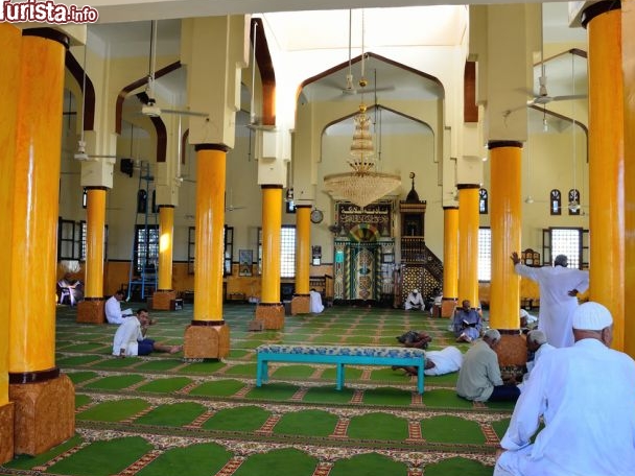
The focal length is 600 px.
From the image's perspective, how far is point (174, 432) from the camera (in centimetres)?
381

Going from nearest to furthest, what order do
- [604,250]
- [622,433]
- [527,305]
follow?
[622,433], [604,250], [527,305]

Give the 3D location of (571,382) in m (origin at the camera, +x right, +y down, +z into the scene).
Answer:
(0.85, 0.48, 2.00)

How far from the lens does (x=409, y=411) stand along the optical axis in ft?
14.6

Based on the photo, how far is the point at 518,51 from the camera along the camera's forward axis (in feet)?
20.2

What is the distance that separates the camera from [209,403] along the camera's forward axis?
15.2 feet

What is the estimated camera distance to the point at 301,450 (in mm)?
3489

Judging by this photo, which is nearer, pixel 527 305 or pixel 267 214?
pixel 267 214

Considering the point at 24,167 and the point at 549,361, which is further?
the point at 24,167

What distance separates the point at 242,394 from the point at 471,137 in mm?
6227

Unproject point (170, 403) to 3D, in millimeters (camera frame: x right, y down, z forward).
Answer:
(-1124, 1268, 4604)

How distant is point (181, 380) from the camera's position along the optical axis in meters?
5.51

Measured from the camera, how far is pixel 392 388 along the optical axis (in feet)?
17.3

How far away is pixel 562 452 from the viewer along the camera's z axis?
203 centimetres

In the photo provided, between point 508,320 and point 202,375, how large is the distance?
10.3 feet

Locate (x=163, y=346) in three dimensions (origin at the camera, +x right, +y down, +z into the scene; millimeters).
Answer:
(-1809, 1269, 7054)

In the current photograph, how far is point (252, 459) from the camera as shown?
10.9ft

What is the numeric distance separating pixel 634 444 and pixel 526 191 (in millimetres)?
14136

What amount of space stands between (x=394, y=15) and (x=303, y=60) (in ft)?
5.69

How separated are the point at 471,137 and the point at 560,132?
7.19 m

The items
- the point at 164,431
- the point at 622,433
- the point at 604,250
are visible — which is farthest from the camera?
the point at 164,431

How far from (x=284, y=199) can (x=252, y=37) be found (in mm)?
7560

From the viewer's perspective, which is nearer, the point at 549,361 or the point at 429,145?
the point at 549,361
